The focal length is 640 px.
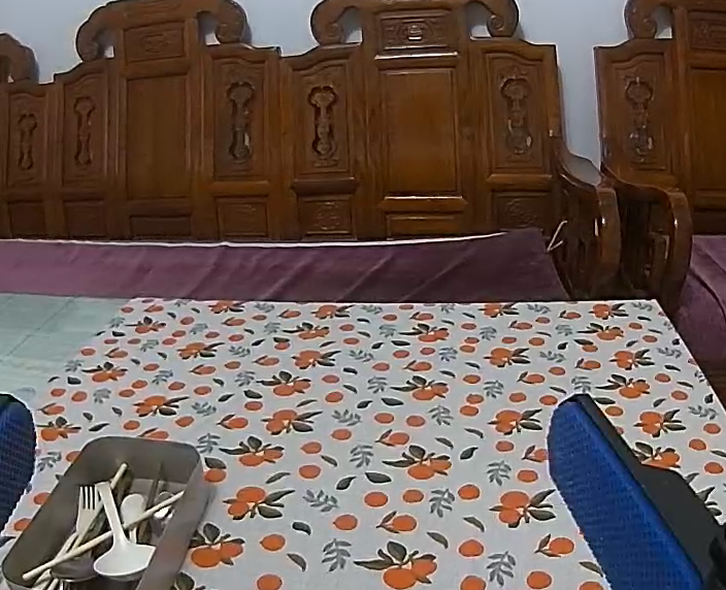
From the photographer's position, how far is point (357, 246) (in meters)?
1.49

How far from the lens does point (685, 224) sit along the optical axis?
94.5cm

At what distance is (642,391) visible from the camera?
703 mm

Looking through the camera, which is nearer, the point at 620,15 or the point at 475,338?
the point at 475,338

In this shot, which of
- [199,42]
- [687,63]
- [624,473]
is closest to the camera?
[624,473]

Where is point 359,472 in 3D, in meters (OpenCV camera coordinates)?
(-0.001, 0.177, 0.616)

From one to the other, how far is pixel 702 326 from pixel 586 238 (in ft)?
0.90

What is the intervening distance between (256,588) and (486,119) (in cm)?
128.0

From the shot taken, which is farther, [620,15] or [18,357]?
[620,15]

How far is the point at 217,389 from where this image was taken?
2.514 feet

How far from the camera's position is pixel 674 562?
7.6cm

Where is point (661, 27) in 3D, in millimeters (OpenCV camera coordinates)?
(789, -657, 1402)

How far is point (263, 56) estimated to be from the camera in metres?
1.56

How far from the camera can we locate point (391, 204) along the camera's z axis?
156.6cm

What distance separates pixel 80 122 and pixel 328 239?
810mm

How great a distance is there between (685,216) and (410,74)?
2.676 ft

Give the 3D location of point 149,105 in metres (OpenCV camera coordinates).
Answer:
(-0.585, -0.517, 1.622)

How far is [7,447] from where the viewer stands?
0.10 metres

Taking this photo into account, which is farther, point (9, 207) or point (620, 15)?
point (9, 207)

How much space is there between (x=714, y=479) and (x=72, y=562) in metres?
0.60

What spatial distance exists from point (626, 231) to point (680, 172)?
47.5 centimetres

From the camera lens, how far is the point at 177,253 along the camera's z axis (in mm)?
1525

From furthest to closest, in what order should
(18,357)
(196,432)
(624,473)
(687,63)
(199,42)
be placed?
(199,42) → (687,63) → (18,357) → (196,432) → (624,473)
